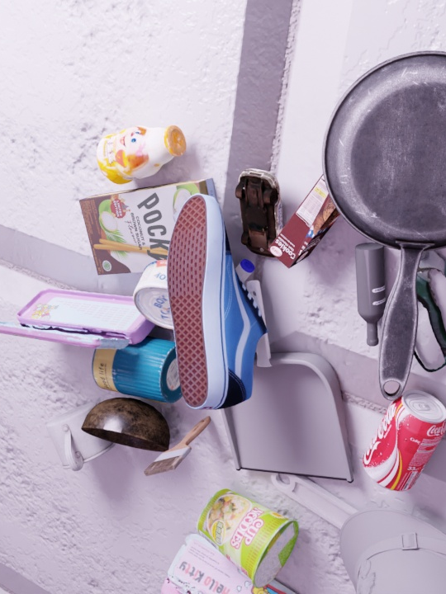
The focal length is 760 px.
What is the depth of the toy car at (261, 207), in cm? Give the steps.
Edge pixels: (255, 168), (264, 256)
Actual size ≈ 9.9 cm
Size in the image = √((264 − 255)² + (256 − 168)²) = 88 px
Depth = focal length × actual size ÷ size in the image = 760 × 9.9 ÷ 88 = 85.5 cm
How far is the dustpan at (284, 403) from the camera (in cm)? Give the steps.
Edge pixels: (264, 344), (264, 472)
Actual size ≈ 15.5 cm
Size in the image = 472 − 344 = 128 px
Depth = focal length × actual size ÷ size in the image = 760 × 15.5 ÷ 128 = 92.0 cm
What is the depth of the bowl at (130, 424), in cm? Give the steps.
Edge pixels: (84, 418), (170, 438)
Actual size ≈ 12.0 cm
Size in the image = √((170 − 84)² + (438 − 418)²) = 88 px
Depth = focal length × actual size ÷ size in the image = 760 × 12.0 ÷ 88 = 103.6 cm
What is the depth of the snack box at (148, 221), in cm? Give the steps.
Edge pixels: (82, 215), (216, 193)
Actual size ≈ 16.8 cm
Size in the image = √((216 − 82)² + (215 − 193)²) = 136 px
Depth = focal length × actual size ÷ size in the image = 760 × 16.8 ÷ 136 = 93.9 cm
